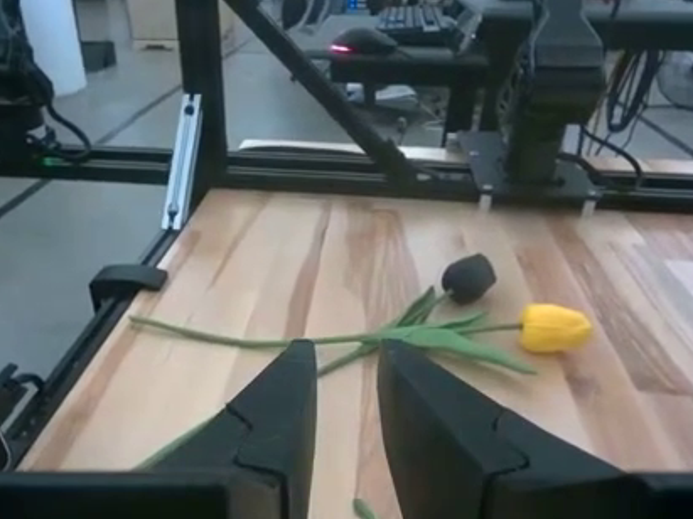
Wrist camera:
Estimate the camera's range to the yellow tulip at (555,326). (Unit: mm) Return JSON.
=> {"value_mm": 367}
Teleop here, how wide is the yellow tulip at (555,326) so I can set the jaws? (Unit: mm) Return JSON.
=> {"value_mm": 46}
